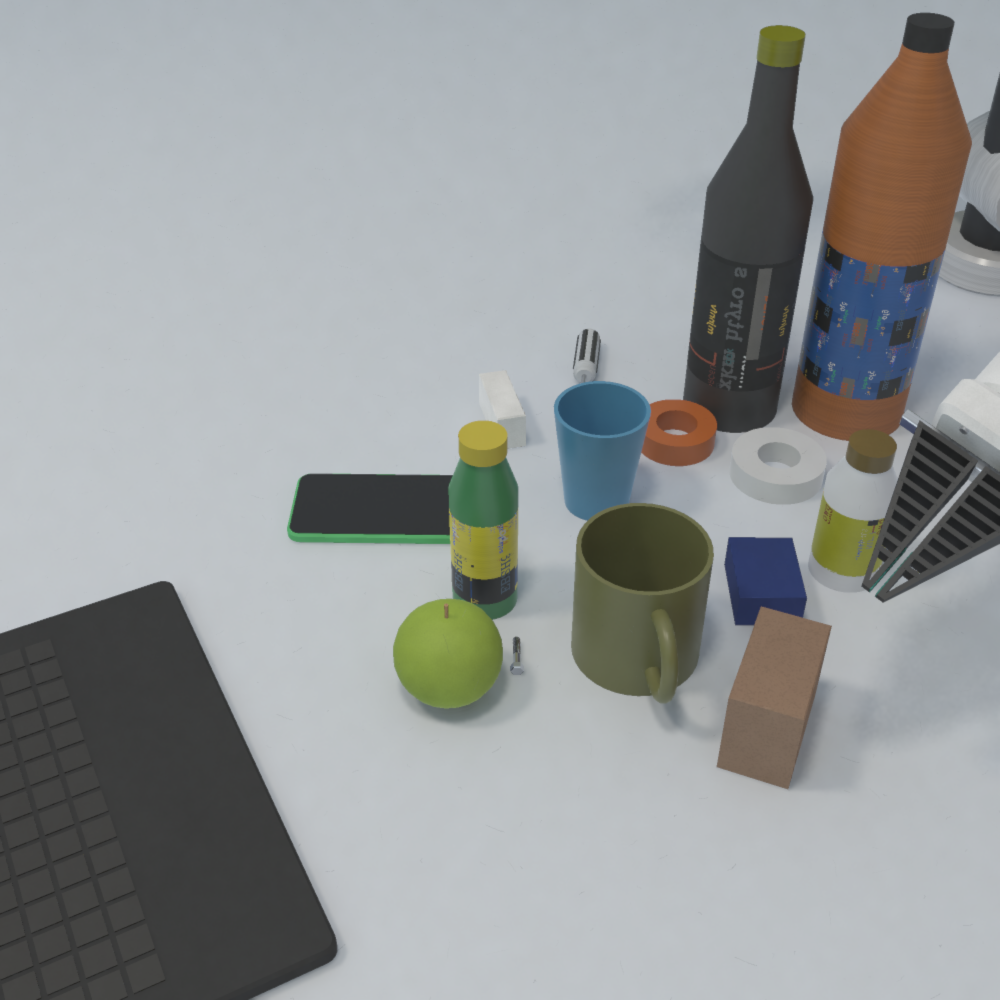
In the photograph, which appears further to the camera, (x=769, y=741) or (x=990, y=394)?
(x=769, y=741)

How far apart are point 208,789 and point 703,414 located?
1.569 ft

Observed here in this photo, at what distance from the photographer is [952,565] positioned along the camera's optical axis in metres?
0.651

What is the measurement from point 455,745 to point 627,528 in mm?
174

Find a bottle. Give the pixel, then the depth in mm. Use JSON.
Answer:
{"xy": [883, 240], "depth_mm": 874}

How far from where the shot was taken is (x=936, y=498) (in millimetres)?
664

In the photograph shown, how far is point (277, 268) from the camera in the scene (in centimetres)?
119.3

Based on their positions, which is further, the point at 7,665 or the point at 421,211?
the point at 421,211

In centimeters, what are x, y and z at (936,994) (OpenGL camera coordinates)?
(22.0, -24.9, -63.4)

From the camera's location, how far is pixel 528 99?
4.915 feet

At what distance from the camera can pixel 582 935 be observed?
2.164 feet

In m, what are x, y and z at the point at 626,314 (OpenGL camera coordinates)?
(0.114, 0.167, -1.129)

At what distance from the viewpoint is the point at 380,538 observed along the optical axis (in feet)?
2.919

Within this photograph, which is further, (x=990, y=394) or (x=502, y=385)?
(x=502, y=385)

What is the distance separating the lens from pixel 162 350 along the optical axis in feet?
3.560

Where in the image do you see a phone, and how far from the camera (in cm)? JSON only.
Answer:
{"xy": [371, 509], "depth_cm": 91.0}

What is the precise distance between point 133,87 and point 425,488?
869mm

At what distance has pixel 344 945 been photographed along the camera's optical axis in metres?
0.655

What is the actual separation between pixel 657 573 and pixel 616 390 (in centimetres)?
14.9
